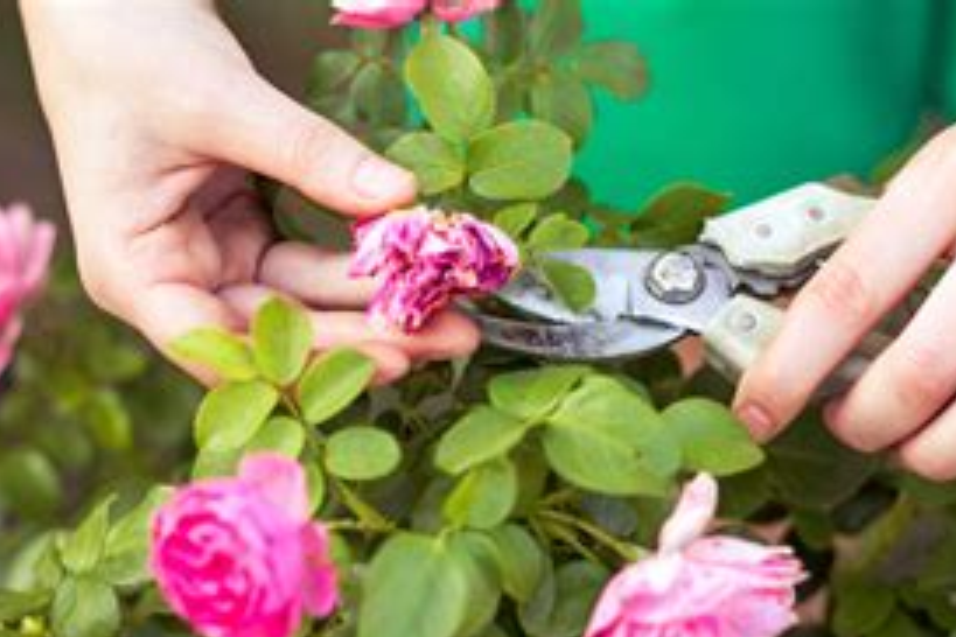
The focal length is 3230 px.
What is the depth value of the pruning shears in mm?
876 millimetres
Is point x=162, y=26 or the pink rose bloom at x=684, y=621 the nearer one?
the pink rose bloom at x=684, y=621
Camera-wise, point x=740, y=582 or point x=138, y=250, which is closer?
point x=740, y=582
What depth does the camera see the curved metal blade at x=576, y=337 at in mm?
890 millimetres
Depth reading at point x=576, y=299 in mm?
874 millimetres
